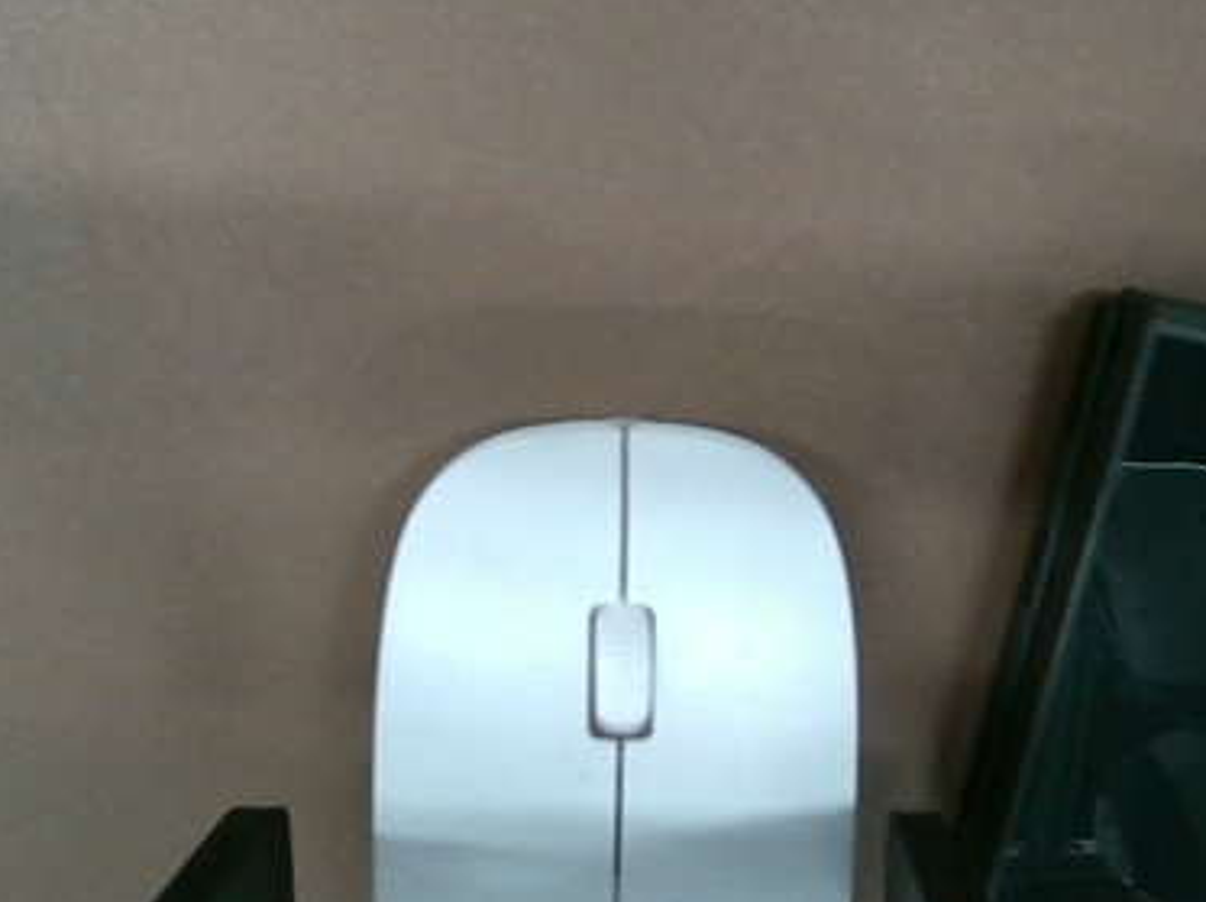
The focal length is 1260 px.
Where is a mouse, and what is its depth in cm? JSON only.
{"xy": [615, 651], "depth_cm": 14.2}
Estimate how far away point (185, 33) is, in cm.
14.3
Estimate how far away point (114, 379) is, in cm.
15.1
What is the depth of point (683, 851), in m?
0.144
